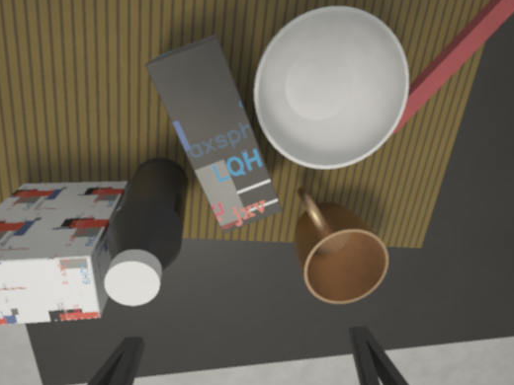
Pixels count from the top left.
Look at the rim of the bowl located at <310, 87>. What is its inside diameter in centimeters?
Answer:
About 12.1 centimeters.
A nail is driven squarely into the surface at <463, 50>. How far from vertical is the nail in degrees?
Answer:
About 1°.
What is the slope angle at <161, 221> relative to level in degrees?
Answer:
About 70°.
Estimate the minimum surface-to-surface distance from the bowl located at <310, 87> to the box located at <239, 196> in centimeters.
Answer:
About 0.8 centimeters.
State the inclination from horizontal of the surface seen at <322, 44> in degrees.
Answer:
About 29°.
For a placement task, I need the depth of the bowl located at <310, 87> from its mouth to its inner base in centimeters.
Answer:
About 4.5 centimeters.
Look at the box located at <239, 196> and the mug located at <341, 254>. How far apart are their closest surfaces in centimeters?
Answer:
About 2.1 centimeters.
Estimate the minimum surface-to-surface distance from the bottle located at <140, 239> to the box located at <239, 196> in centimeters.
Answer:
About 2.1 centimeters.
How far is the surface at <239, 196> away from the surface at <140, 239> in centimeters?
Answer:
About 8.5 centimeters.
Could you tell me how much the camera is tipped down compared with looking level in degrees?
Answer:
About 66°.
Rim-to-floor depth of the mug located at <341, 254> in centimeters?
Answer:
About 7.1 centimeters.
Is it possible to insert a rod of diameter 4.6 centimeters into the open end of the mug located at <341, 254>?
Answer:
Yep.
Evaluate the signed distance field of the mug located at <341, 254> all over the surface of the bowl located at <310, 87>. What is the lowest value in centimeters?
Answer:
About 2.3 centimeters.
